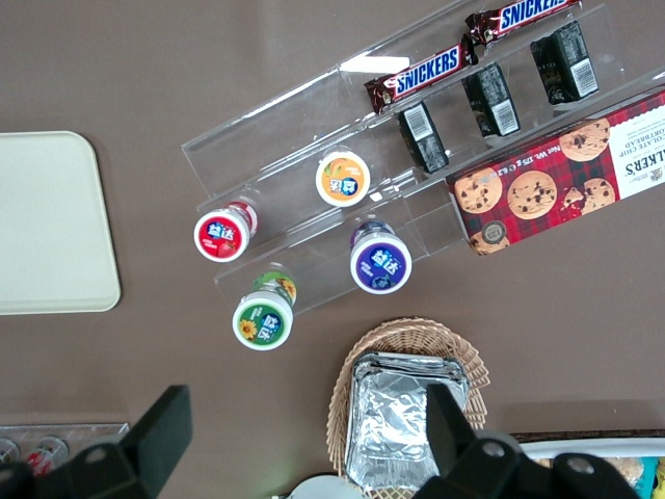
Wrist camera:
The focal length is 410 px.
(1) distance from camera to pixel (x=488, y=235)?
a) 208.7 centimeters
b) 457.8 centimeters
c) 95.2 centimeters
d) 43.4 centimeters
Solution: d
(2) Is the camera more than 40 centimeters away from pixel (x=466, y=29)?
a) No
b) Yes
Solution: b
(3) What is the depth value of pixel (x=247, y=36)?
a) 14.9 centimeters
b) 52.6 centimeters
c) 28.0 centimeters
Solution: b
